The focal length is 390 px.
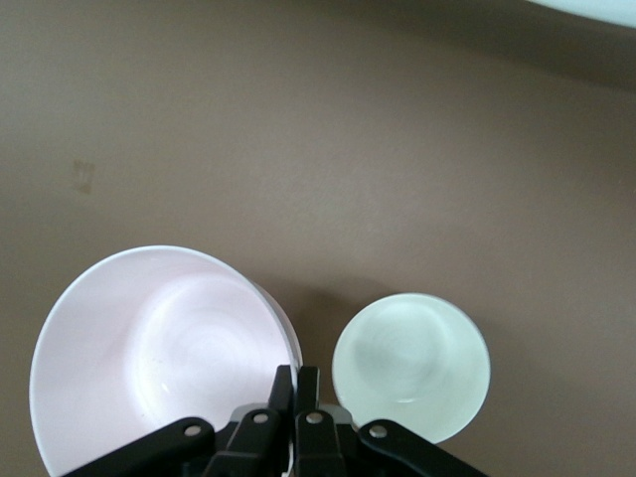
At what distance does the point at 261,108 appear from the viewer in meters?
0.35

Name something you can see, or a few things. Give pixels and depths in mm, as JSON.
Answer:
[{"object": "pale pink bowl", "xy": [164, 347], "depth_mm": 204}, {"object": "white bowl", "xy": [409, 362], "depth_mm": 326}]

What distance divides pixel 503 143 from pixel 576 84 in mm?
76

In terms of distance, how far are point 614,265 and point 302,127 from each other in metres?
0.29

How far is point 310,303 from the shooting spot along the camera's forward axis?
0.34 meters

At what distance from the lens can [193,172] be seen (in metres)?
0.35

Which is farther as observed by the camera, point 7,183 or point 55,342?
point 7,183

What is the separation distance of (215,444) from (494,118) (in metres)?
0.33

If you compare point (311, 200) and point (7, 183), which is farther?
point (7, 183)

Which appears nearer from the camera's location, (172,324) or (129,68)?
(172,324)

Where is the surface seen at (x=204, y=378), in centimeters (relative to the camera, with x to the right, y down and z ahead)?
(-6.2, 7.2, 20.5)

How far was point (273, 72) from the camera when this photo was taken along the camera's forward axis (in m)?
0.35

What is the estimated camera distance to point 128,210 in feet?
1.19

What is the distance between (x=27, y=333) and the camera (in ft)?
1.22

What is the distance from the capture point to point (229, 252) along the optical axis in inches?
13.86

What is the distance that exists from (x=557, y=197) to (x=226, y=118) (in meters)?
0.30

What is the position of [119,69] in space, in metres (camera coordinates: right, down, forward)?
(-0.190, -0.164, 0.360)

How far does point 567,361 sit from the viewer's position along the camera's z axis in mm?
325
